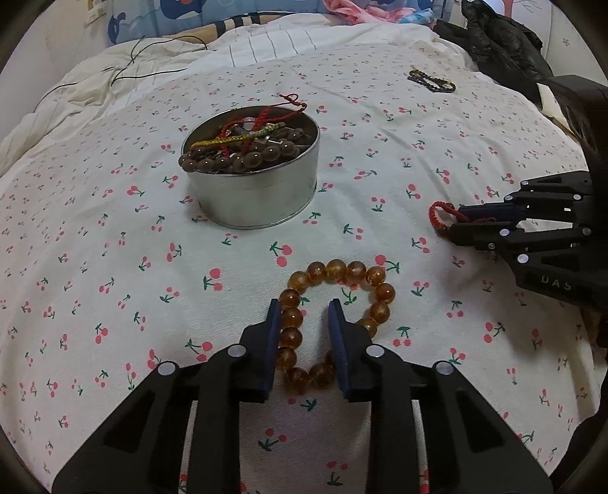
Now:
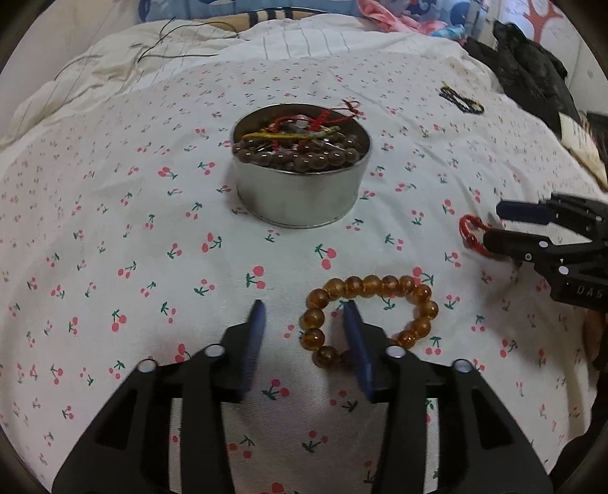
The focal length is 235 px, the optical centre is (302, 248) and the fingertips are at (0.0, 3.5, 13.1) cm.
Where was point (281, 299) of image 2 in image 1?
[241, 300]
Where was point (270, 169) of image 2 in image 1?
[215, 174]
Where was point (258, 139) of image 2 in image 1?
[206, 147]
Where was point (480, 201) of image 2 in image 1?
[449, 182]
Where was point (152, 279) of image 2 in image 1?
[127, 292]
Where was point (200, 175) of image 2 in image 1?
[164, 189]
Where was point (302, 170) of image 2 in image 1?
[240, 170]
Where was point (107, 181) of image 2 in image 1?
[86, 205]
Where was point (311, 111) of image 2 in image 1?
[255, 112]
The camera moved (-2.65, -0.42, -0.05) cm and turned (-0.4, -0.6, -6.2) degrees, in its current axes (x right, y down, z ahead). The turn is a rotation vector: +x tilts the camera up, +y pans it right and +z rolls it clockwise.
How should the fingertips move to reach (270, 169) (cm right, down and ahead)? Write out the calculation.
In image 1: (215, 174)
Lens distortion: too large to triangulate
Depth ≈ 12.1 cm
Right of the camera = (x − centre x) × depth / focal length = (270 − 302) × 12.1 / 235 = -1.6 cm
Down from the camera = (y − centre y) × depth / focal length = (169 − 248) × 12.1 / 235 = -4.1 cm
Offset = (right, down, depth) − fingertips = (-1.6, -4.1, 12.1) − (0.0, 3.5, 13.1) = (-1.6, -7.6, -1.0) cm
Between the fingers? no
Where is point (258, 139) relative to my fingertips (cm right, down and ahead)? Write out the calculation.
In image 1: (206, 147)
Lens distortion: too large to triangulate
Depth ≈ 12.6 cm
Right of the camera ≈ -2.6 cm
Down from the camera ≈ -6.4 cm
Offset = (right, down, depth) − fingertips = (-2.6, -6.4, 12.6) − (0.0, 3.5, 13.1) = (-2.6, -9.9, -0.5) cm
Between the fingers? no
